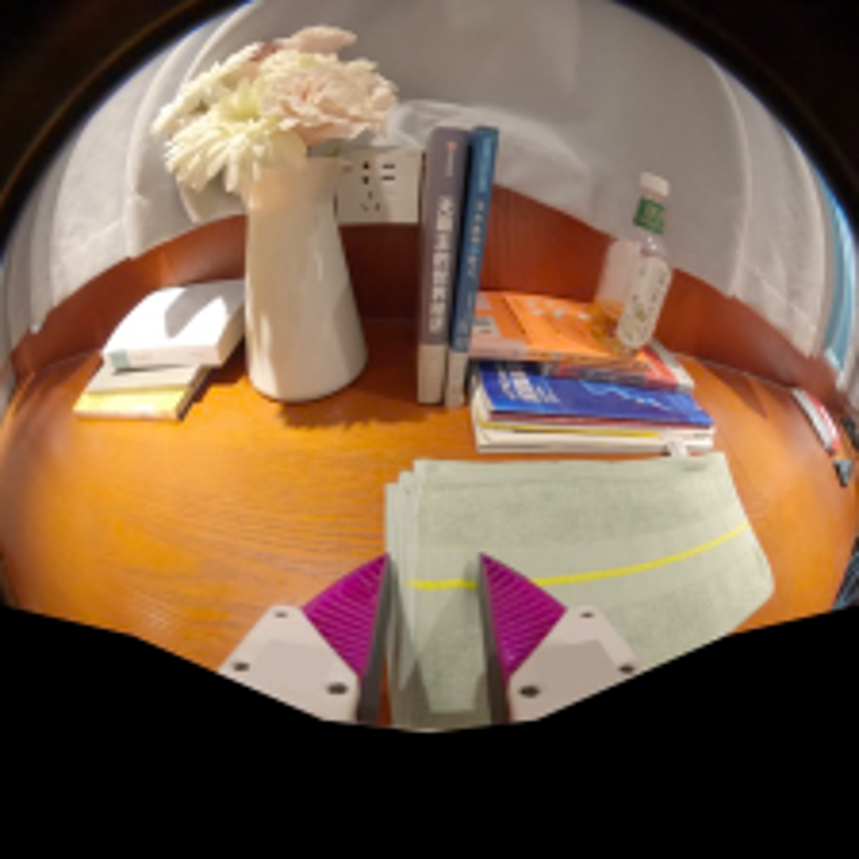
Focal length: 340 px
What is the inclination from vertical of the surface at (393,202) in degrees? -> 2 deg
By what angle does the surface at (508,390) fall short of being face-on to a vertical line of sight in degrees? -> 3 deg
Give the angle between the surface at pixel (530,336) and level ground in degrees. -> 0 deg
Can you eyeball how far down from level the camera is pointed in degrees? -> 45 deg
